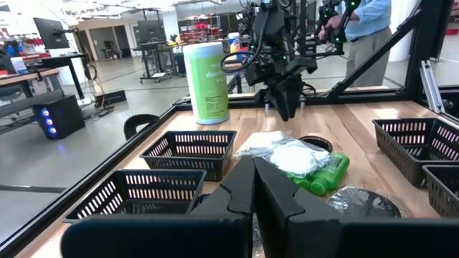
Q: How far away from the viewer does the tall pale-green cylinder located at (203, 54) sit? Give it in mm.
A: The depth is 595mm.
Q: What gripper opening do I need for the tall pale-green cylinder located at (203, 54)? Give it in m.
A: Roughly 0.106m.
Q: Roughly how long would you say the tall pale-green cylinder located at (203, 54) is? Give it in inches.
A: Around 8.5in long.
